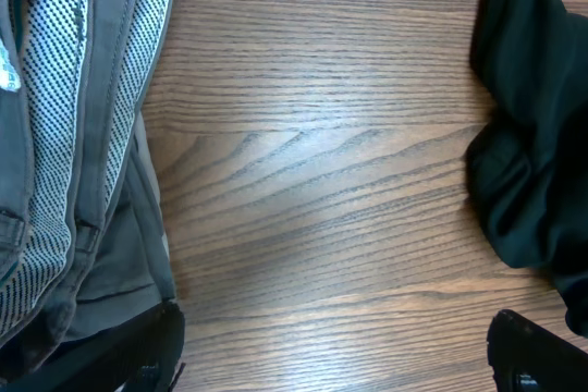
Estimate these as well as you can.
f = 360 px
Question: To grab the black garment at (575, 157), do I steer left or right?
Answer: Pretty sure it's right.

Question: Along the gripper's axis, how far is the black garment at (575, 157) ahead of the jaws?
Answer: It's 0.148 metres.

